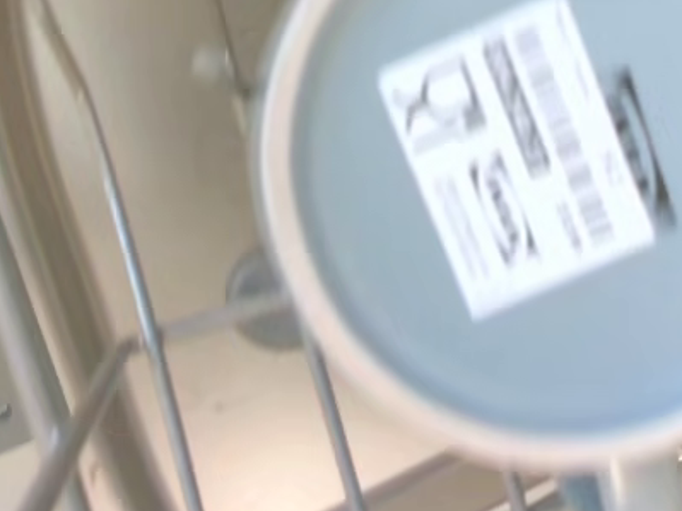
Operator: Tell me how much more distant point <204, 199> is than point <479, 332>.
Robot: I'd say 0.363 meters.
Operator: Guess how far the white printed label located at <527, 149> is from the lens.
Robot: I'd estimate 0.127 meters.
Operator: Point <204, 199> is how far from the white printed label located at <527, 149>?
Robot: approx 0.377 meters
